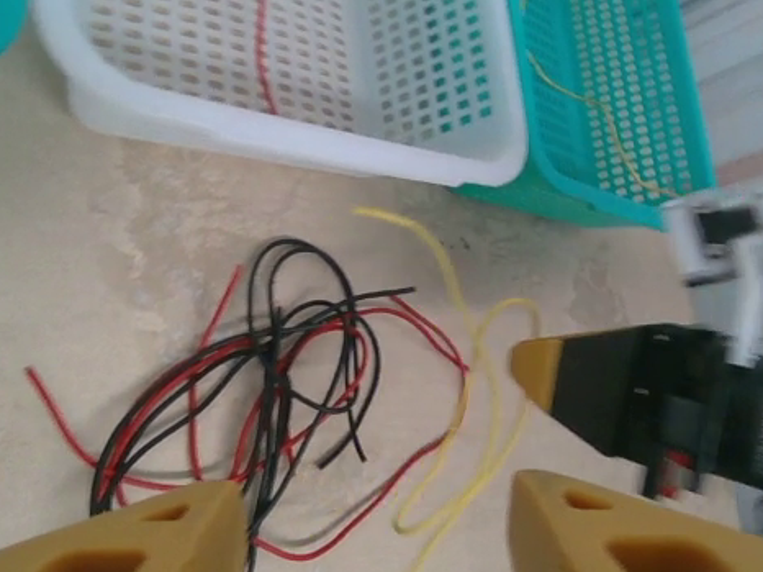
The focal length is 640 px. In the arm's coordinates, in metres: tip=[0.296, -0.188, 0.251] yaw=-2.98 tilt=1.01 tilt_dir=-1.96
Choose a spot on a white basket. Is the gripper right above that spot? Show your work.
White basket: pixel (307, 143)
Spot straight below the gripper: (9, 496)
Gap right in the image ≈ 0.067 m
Gap up in the image ≈ 0.142 m
Image right, in the arm's axes = (cos(yaw), sin(yaw)) = (cos(-2.98), sin(-2.98)) = (-0.987, -0.161)
Image up, in the arm's axes = (-sin(yaw), cos(yaw)) = (0.161, -0.987)
Move = gap right * image right + gap up * image up = 0.067 * (-0.987, -0.161) + 0.142 * (0.161, -0.987) = (-0.043, -0.151) m
Target = tip + move = (0.296, -0.188) + (-0.043, -0.151) = (0.253, -0.339) m
Distance to move = sqrt((-0.043)^2 + (-0.151)^2) = 0.157 m
Lined up (within 0.02 m)? 0.157 >= 0.02, so no
